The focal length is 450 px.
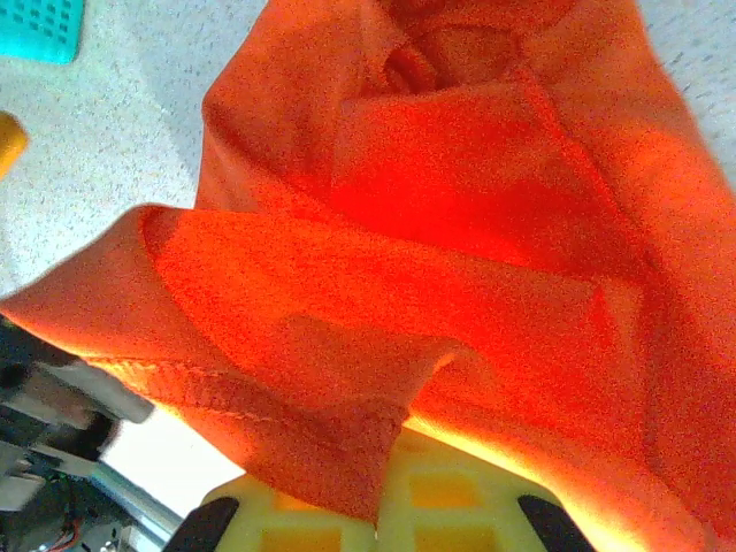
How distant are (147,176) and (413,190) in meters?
0.28

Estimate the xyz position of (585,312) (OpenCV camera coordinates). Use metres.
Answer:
(0.105, 0.015, 0.217)

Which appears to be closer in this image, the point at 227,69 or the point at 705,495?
the point at 705,495

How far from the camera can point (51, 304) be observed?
0.361 ft

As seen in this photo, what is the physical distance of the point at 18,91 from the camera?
1.609 ft

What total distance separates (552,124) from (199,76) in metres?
0.30

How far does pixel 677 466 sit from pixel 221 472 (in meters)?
0.33

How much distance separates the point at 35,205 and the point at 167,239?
1.507 ft

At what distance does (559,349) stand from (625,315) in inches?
1.56

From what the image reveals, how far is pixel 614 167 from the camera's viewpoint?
0.21 m

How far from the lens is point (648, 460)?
0.21 metres

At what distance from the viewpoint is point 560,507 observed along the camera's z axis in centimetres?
6.0

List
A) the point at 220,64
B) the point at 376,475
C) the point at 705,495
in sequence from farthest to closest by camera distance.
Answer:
the point at 220,64, the point at 705,495, the point at 376,475

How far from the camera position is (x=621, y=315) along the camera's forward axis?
0.22m

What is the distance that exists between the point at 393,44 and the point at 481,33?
5.7 cm

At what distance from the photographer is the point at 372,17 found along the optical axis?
214mm

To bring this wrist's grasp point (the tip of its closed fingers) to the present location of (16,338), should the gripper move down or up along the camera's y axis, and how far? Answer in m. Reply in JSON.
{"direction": "up", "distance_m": 0.020}

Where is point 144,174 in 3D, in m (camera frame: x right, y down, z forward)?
(-0.205, -0.097, 0.407)

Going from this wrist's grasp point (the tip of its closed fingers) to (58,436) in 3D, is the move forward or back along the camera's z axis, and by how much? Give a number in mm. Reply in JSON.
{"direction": "forward", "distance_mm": 37}

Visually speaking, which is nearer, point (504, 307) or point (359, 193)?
point (504, 307)

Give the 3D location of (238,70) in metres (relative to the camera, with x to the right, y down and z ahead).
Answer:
(-0.086, -0.138, 0.293)

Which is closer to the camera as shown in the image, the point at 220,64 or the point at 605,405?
the point at 605,405

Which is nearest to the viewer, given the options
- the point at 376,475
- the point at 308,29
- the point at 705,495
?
the point at 376,475

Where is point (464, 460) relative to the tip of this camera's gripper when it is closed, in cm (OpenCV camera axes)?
(1.4, -0.5, -2.0)

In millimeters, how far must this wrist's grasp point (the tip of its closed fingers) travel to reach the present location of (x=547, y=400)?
146

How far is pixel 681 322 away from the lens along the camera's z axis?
212 mm

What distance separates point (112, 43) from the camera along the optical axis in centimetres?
42.1
